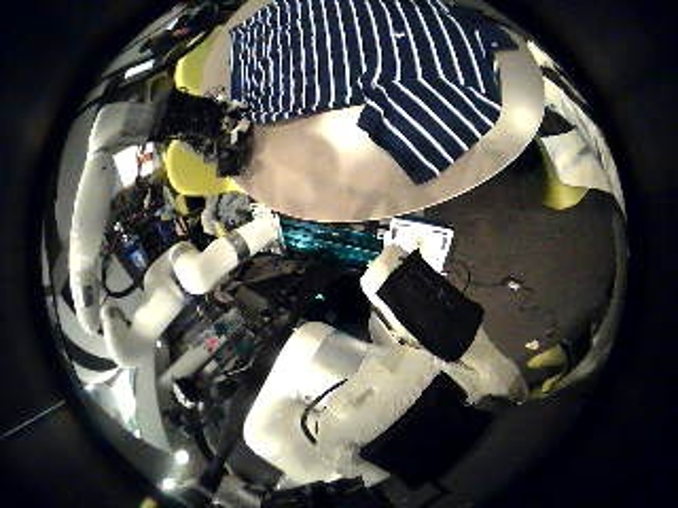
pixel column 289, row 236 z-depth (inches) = 20.5
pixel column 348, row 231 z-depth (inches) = 16.2
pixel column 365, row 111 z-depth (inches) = 6.4
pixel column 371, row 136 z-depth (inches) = 7.2
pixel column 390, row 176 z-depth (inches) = 9.0
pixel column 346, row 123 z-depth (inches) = 8.5
